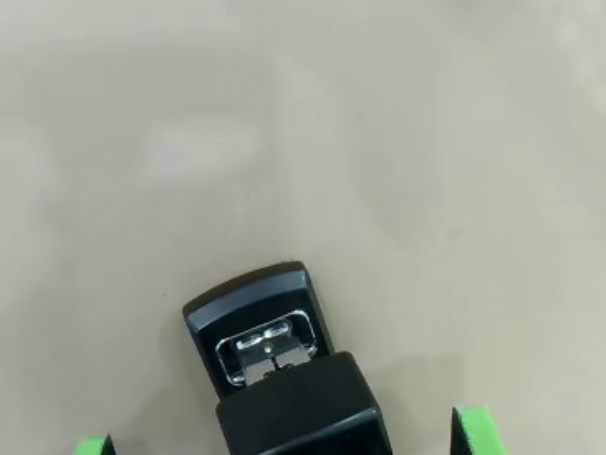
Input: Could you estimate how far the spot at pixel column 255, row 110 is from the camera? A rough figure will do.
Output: 14 centimetres
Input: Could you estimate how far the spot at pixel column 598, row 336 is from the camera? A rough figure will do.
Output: 19 centimetres
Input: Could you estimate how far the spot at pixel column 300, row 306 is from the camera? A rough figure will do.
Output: 14 centimetres
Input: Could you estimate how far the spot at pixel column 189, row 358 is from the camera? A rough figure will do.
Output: 15 centimetres
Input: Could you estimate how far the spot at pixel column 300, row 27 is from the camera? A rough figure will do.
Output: 14 centimetres
